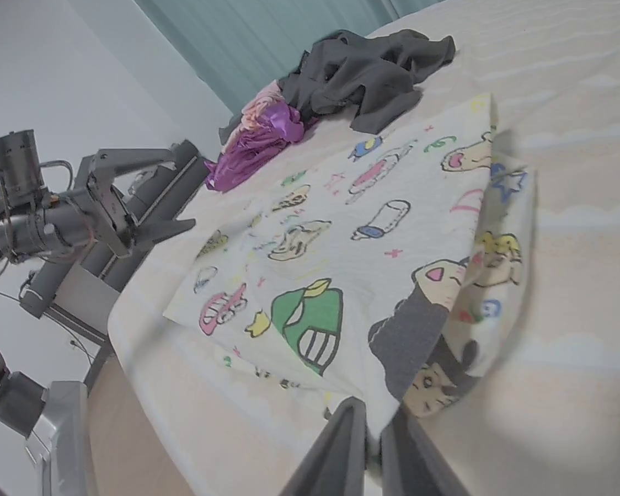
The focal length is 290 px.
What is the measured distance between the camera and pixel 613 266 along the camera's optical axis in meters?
0.09

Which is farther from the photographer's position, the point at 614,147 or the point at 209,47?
the point at 209,47

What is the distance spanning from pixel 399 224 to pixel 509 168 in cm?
9.8

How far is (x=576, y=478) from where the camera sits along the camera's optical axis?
0.182ft

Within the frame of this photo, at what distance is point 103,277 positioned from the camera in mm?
1776

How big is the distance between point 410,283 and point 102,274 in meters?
2.23

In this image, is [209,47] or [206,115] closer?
[209,47]

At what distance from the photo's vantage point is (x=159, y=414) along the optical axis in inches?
9.67

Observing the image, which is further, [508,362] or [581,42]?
[581,42]

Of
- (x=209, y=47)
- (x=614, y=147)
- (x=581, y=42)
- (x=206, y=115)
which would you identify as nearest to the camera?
(x=614, y=147)

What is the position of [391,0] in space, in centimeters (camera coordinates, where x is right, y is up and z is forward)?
(35.1, 123.5, 110.9)

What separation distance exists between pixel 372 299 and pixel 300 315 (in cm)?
3.3

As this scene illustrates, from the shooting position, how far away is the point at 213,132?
2262 millimetres

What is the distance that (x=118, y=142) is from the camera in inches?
78.60

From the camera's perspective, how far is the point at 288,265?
0.16 metres

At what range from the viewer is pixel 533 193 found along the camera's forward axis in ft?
0.46

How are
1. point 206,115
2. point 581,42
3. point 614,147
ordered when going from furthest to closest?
point 206,115 → point 581,42 → point 614,147

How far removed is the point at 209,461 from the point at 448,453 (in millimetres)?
165

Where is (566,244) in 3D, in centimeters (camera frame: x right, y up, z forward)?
(12.9, 0.2, 10.9)

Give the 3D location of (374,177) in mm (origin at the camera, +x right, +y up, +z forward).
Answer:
(42, 47, 184)

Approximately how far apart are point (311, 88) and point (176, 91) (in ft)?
7.04

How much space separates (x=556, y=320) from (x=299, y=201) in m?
0.21

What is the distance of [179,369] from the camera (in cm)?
27.1
